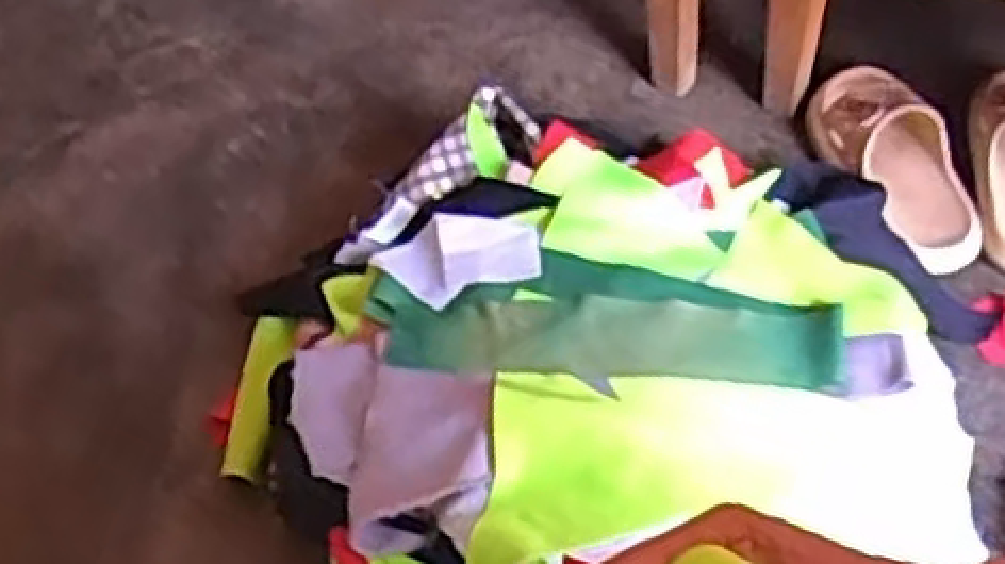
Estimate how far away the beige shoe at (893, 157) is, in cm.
112.5
